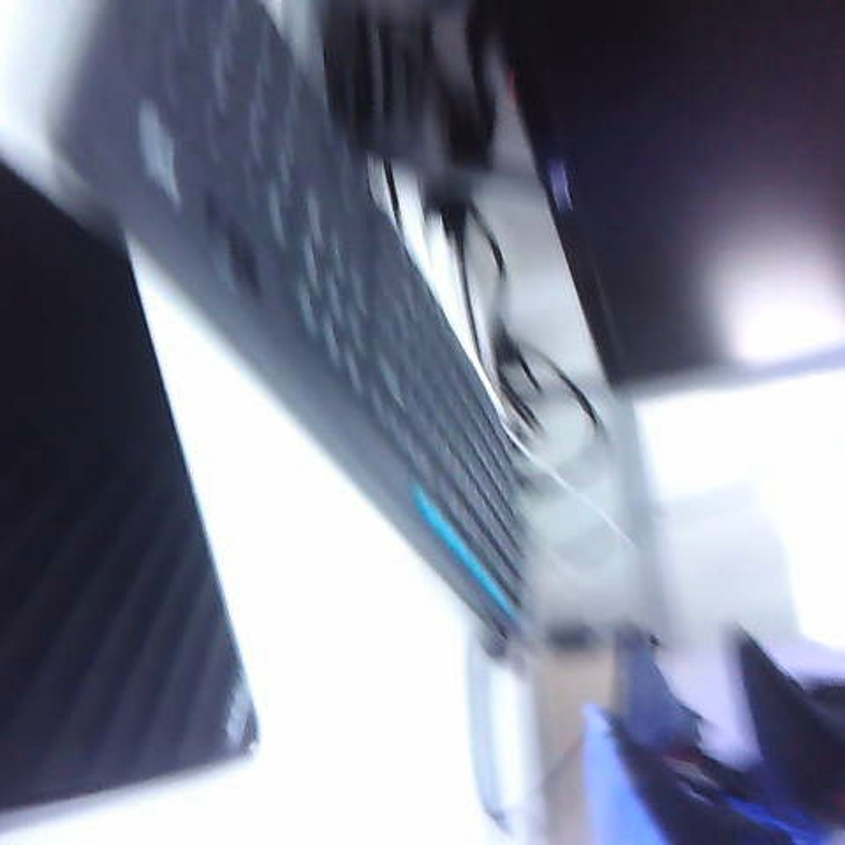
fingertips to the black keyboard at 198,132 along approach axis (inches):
6
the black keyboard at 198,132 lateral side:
left
